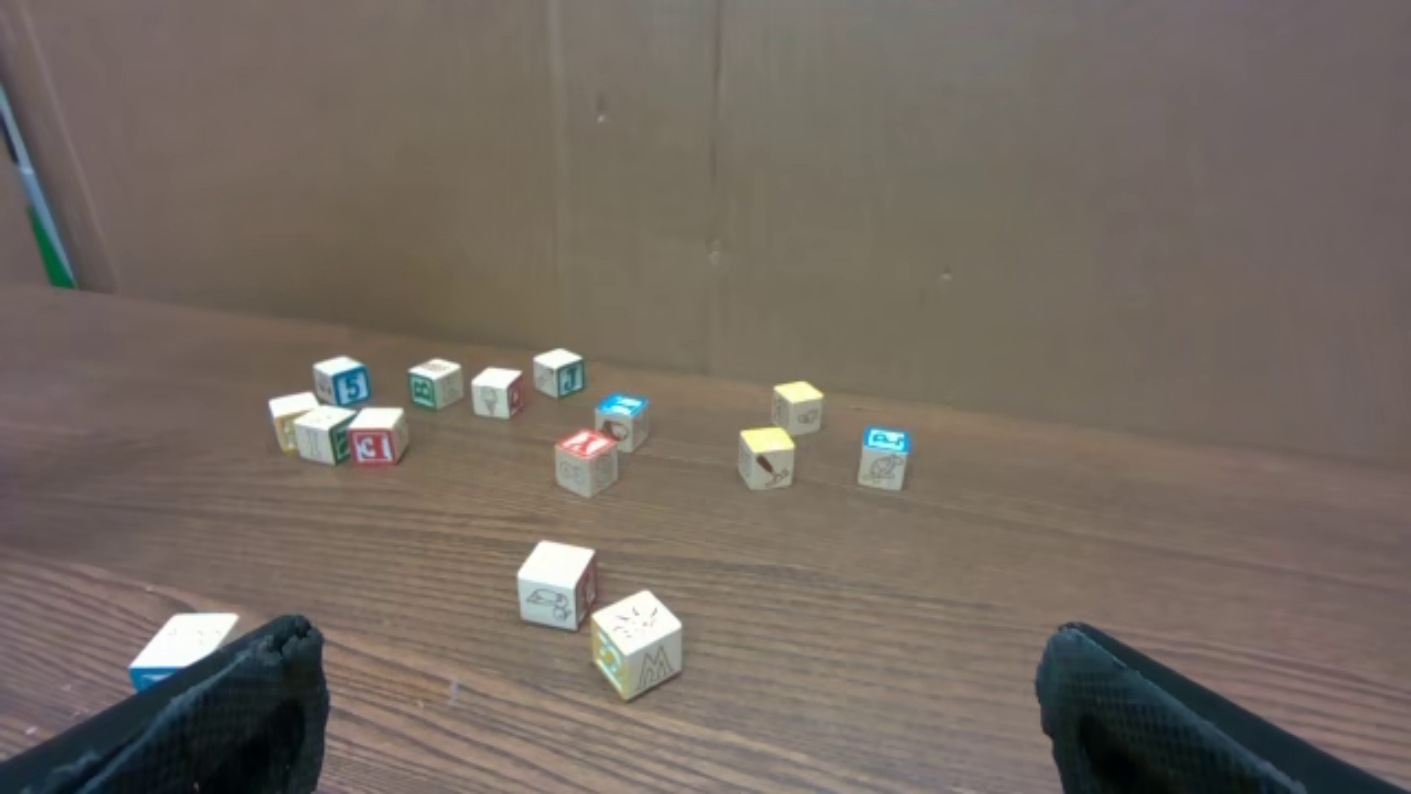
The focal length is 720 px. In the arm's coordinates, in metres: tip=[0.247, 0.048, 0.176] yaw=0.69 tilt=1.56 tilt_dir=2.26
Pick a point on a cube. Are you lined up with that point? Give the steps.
Cube: at (640, 660)
Spot straight below the gripper: below the picture
Error right in the picture ≈ -0.021 m
Error up in the picture ≈ 0.161 m
Picture right, in the arm's axes = (cos(yaw), sin(yaw)) = (cos(0.69), sin(0.69)) = (0.771, 0.637)
Picture up, in the arm's axes = (-sin(yaw), cos(yaw)) = (-0.637, 0.771)
Move = error right · picture right + error up · picture up = -0.021 · (0.771, 0.637) + 0.161 · (-0.637, 0.771) = (-0.119, 0.111) m
Goal = tip + move = (0.247, 0.048) + (-0.119, 0.111) = (0.128, 0.159) m
Length of the move = √((-0.119)² + 0.111²) = 0.163 m
Lined up (within 0.02 m)? 0.163 ≥ 0.02, so no
